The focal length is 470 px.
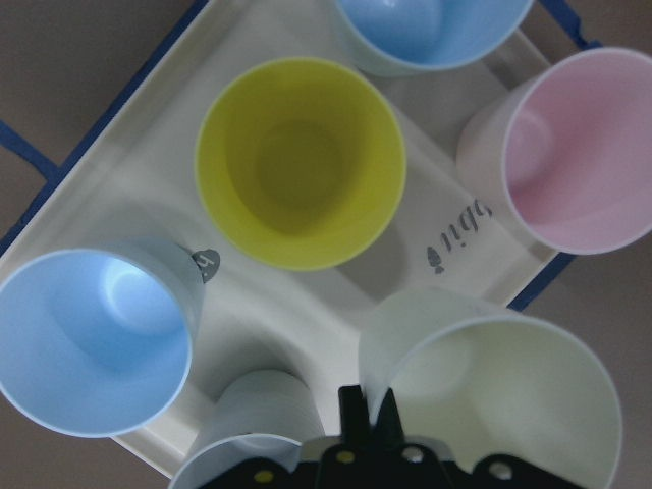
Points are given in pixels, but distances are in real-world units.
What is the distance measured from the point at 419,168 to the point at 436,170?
1.1 cm

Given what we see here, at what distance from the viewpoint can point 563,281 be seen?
31.0 centimetres

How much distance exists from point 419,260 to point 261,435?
0.438ft

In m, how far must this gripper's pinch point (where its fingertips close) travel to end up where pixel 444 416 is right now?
0.06

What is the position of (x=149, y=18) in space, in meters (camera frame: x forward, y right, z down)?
(0.268, -0.102, -0.129)

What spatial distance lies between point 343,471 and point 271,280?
170 millimetres

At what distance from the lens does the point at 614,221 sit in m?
0.22

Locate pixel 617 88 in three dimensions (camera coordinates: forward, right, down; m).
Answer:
(0.212, 0.130, -0.071)

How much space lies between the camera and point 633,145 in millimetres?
221

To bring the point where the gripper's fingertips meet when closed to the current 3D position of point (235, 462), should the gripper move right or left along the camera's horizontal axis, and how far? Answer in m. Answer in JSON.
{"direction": "left", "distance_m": 0.059}

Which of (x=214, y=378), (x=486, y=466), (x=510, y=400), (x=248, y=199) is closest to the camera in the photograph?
(x=486, y=466)

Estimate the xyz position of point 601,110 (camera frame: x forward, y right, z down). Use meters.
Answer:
(0.229, 0.132, -0.066)

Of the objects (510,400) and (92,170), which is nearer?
(510,400)

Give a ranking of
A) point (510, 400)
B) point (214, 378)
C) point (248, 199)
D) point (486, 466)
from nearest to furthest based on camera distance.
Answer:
point (486, 466) → point (510, 400) → point (248, 199) → point (214, 378)

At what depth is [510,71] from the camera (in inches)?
11.30

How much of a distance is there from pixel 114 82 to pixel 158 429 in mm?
202

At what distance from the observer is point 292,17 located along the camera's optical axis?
0.27 meters

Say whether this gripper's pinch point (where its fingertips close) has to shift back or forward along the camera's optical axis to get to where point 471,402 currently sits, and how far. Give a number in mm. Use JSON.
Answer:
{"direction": "forward", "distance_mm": 48}

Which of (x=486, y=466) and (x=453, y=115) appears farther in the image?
(x=453, y=115)

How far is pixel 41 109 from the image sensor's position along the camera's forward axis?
0.871 ft

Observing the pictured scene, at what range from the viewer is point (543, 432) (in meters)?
0.18

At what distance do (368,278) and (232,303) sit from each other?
79 millimetres

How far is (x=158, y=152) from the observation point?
0.27 metres

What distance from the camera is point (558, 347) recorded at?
169 millimetres

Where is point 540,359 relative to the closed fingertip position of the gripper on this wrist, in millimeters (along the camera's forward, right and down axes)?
(20, 68, -14)

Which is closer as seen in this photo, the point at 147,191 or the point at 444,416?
the point at 444,416

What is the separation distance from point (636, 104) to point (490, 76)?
0.305 ft
